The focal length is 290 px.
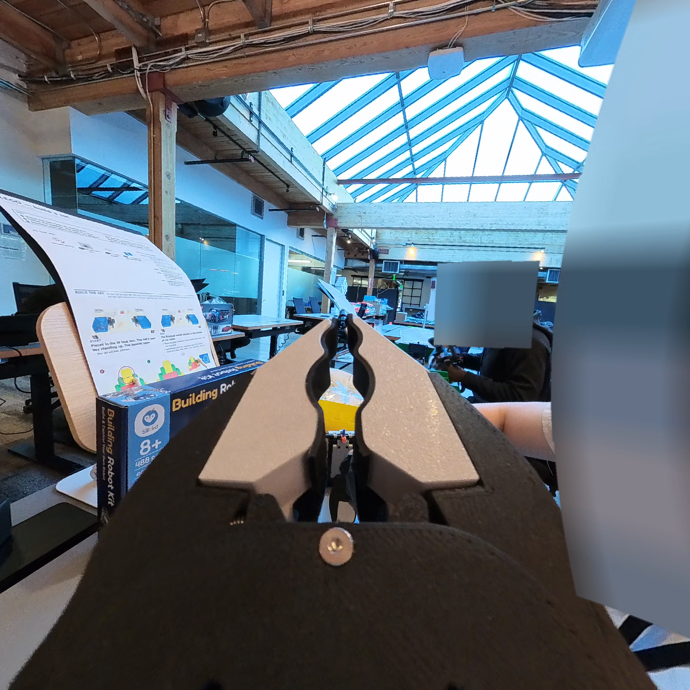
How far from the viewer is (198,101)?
9.657 ft

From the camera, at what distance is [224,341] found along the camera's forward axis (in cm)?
246.1

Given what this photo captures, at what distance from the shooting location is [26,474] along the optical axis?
5.128 ft

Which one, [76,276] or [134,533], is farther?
[76,276]

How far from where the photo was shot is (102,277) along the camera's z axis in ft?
1.607

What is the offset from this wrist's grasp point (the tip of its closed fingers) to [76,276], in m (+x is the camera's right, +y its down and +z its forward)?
(-0.417, -0.092, 0.298)

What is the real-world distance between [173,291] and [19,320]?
1.160 meters

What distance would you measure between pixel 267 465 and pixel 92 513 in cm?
62.3

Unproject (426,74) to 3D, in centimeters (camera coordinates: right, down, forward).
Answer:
(131.4, -436.4, 467.2)

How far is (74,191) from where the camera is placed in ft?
11.273

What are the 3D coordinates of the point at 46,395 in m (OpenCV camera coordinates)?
(-1.673, 0.281, 1.623)

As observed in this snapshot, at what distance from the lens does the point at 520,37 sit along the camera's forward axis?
1.907m

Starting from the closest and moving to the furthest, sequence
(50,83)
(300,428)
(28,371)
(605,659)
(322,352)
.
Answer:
(605,659) → (300,428) → (322,352) → (28,371) → (50,83)

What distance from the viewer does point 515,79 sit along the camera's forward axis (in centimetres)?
468.8

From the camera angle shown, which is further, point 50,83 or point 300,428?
point 50,83

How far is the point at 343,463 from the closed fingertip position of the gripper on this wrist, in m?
0.318

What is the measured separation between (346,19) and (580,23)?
5.026ft

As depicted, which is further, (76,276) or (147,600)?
(76,276)

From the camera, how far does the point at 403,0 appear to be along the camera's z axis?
2009mm

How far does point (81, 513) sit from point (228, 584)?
0.640 meters

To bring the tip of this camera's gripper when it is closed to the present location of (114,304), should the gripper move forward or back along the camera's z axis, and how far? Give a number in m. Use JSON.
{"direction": "forward", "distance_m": 0.343}

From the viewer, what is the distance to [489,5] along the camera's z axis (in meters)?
1.871

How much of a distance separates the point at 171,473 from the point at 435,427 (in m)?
0.065

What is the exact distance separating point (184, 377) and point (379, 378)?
49.9cm

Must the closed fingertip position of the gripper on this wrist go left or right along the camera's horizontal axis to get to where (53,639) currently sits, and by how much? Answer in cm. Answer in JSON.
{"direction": "left", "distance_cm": 4.4}

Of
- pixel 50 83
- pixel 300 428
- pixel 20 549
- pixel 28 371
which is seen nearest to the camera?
pixel 300 428

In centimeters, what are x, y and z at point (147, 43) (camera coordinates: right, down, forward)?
(-178.1, -271.8, 261.1)
